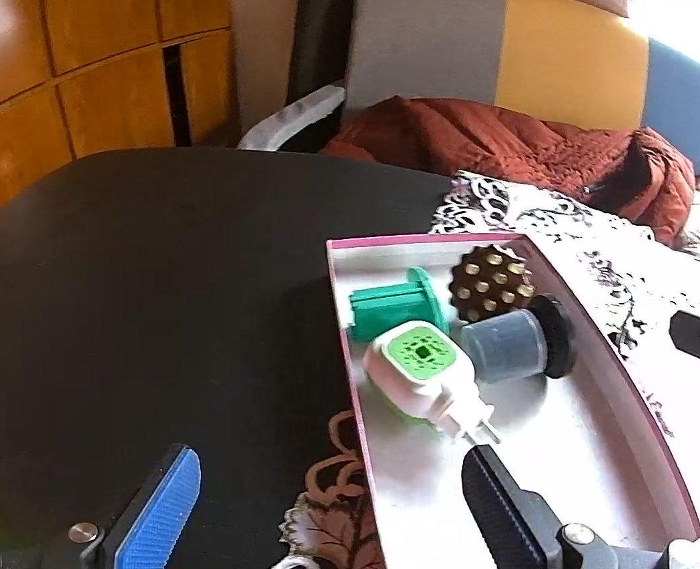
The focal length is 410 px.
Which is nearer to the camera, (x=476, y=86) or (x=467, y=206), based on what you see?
(x=467, y=206)

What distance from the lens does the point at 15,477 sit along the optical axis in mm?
185

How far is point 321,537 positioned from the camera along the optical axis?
0.586 feet

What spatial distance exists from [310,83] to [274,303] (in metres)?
0.947

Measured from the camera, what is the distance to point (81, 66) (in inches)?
26.95

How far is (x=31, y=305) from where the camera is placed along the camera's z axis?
1.039ft

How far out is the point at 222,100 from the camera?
1.252 metres

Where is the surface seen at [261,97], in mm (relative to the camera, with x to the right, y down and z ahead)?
(-305, -681, 1348)

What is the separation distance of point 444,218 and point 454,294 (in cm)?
15.8

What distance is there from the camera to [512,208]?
440 millimetres

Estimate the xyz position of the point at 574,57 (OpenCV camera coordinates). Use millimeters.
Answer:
(537, -560, 769)

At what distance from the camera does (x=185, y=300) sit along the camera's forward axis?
0.320m

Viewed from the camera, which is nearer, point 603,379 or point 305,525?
point 305,525

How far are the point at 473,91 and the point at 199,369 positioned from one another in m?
0.909

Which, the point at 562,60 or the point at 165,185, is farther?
the point at 562,60

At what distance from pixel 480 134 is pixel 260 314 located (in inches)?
24.17

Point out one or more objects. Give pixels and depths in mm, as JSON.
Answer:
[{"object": "dark table", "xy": [126, 297], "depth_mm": 323}, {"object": "pink-rimmed white tray", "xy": [666, 457], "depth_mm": 180}, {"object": "green spool", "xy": [393, 307], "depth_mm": 266}, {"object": "brown studded disc", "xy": [493, 284], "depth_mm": 276}]

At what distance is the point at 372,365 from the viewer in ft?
0.743
